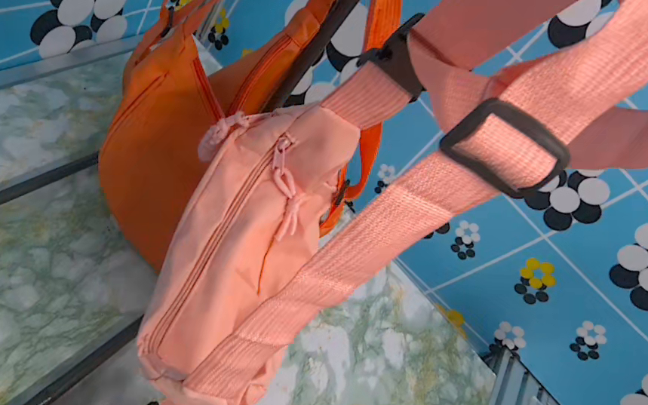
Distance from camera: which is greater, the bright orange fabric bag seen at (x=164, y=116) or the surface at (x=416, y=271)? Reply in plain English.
My answer is the surface at (x=416, y=271).

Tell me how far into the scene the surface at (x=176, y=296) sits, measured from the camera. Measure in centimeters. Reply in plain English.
Estimated at 32.0 cm.

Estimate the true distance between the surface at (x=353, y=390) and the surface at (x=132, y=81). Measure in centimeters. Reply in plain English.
approx 43.3 cm

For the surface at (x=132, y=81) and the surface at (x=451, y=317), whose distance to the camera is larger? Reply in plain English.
The more distant is the surface at (x=451, y=317).

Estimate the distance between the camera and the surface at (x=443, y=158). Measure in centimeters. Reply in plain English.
Close to 19.3 cm.

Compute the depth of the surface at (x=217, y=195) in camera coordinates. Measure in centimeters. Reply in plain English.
Estimated at 33.3 cm.

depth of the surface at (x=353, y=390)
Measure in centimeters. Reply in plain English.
Approximately 65.0 cm.

